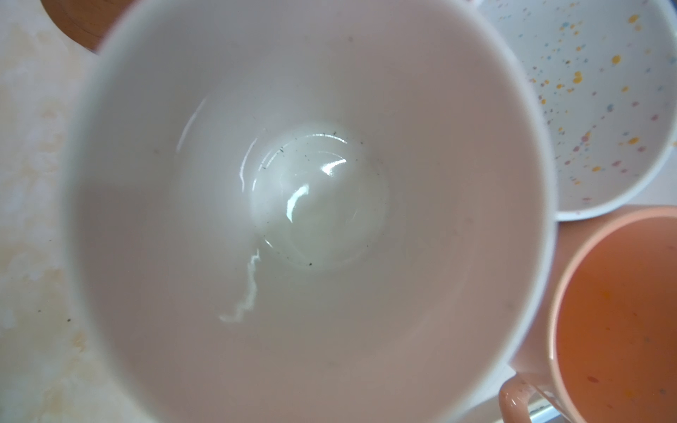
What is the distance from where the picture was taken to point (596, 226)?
0.086 meters

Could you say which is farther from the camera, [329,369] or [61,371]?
[61,371]

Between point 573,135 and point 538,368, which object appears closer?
point 538,368

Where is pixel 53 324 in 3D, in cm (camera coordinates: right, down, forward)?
(-21.2, 8.4, 17.9)

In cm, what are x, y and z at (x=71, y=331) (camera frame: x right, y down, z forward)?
(-19.9, 8.9, 18.0)

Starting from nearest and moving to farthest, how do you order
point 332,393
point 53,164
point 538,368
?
point 332,393 → point 538,368 → point 53,164

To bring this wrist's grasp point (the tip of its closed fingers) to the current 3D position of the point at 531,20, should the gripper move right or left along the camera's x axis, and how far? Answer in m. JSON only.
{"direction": "right", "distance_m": 0.094}

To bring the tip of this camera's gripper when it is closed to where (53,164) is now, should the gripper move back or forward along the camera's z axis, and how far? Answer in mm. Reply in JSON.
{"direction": "forward", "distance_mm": 82}

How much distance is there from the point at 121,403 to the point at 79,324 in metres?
0.065

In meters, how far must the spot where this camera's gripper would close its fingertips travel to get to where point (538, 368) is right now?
0.083

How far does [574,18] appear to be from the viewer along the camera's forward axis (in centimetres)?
10.3

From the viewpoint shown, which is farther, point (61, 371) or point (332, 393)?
point (61, 371)

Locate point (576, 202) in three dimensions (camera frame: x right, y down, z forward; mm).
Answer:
(94, -1, 91)

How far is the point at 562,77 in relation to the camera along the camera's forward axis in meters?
0.119

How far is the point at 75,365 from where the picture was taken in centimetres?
18.0

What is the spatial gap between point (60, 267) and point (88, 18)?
0.558 ft

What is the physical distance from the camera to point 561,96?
123 mm

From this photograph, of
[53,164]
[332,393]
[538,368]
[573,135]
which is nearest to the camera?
[332,393]

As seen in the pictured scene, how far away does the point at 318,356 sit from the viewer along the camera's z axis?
0.087 metres

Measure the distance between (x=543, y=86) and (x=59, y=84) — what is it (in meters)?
0.321

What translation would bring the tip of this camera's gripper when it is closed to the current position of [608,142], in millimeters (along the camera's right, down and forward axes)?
(120, -77, 8)

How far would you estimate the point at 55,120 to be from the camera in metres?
0.175

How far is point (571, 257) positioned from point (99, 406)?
12.18 inches

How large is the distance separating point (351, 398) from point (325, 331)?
0.120ft

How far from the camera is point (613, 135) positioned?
101 millimetres

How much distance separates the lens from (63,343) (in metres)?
0.180
